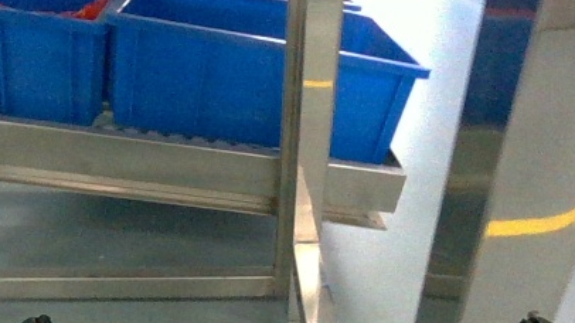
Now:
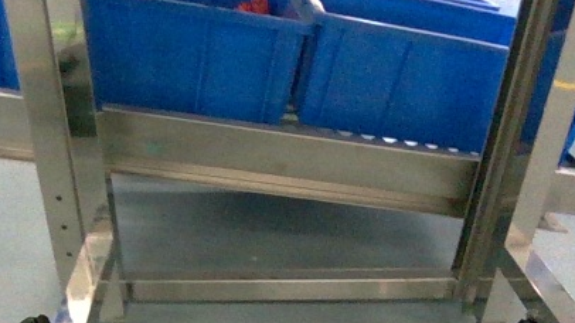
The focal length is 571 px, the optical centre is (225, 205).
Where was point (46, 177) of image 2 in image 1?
out of view
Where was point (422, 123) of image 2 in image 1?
[237, 122]
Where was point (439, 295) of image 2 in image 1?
[261, 293]
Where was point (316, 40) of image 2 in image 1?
[113, 40]
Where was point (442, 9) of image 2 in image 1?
hidden
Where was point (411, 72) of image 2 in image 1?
[215, 71]
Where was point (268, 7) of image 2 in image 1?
hidden
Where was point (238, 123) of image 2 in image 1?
[39, 123]
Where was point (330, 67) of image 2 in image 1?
[132, 67]
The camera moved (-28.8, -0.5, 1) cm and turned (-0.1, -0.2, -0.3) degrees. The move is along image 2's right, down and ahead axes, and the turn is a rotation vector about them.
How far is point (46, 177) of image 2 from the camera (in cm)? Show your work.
Same point in image 1: out of view, so can't triangulate
Estimated depth: about 78.1 cm
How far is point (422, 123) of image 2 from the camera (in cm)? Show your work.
Same point in image 1: (237, 122)
Lens distortion: small
Corrected for the turn = (237, 122) rotated by (0.1, 0.2, 0.3) degrees = (239, 121)
Disparity in x = 239 - 422 = -183 px
Pixels from centre = 239 - 225 = 14 px
Depth = (focal length * move right - pixels from centre * move ahead) / disparity = (571 * (-28.8) - 14 * 1) / (-183) = (-16444.8 - 14) / (-183) = -16458.8 / (-183) = 89.9 cm
